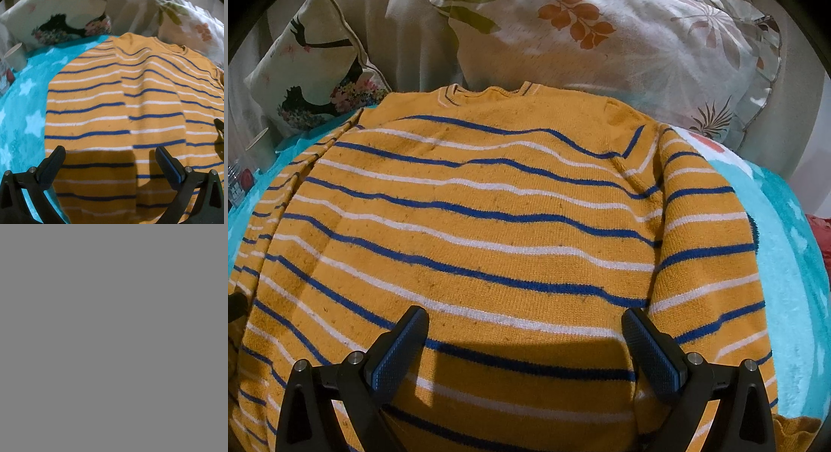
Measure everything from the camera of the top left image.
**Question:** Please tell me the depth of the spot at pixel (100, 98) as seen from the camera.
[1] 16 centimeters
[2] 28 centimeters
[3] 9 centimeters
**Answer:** 1

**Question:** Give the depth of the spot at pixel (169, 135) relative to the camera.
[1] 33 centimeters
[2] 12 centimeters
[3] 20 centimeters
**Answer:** 2

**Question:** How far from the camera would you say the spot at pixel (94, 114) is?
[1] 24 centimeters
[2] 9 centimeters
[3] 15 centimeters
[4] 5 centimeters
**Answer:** 3

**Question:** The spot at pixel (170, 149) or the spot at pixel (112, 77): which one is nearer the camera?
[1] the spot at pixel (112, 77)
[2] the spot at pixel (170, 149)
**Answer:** 2

